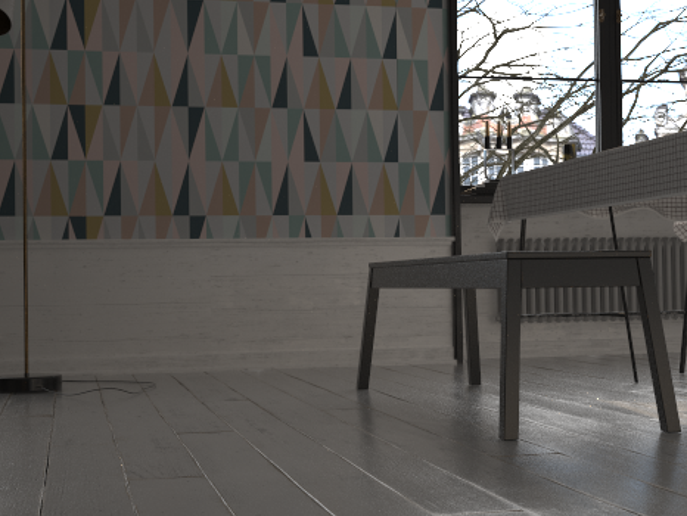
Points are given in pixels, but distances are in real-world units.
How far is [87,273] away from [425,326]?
156 cm

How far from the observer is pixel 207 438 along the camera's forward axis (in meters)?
3.32

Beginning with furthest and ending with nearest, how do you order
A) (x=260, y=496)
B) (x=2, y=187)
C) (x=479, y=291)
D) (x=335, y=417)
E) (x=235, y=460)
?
1. (x=479, y=291)
2. (x=2, y=187)
3. (x=335, y=417)
4. (x=235, y=460)
5. (x=260, y=496)

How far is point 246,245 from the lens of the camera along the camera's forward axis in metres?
5.94

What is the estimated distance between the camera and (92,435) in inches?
135

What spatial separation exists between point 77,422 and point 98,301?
2.06m

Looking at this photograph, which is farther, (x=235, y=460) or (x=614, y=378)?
(x=614, y=378)

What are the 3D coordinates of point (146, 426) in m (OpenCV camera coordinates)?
(-0.54, 0.46, 3.61)

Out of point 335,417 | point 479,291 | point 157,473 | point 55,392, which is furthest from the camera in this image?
point 479,291

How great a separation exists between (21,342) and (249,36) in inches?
67.2

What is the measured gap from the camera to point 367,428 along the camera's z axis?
3.46m

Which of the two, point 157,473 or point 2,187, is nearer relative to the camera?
point 157,473

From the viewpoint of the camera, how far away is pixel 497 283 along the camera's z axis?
327 centimetres

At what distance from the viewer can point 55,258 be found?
5782mm

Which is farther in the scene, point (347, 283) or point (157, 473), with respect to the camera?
point (347, 283)

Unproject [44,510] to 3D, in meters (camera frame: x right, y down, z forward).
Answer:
(-0.52, 0.44, 2.29)

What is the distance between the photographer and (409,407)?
4.00 metres

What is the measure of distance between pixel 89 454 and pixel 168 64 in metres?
3.17

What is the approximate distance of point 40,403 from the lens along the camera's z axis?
4422 mm

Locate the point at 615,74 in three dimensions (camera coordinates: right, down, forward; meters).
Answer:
(1.38, -0.93, 6.56)

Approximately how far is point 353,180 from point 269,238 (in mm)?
477

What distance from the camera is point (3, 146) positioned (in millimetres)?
5755

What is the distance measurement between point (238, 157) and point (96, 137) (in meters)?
0.63
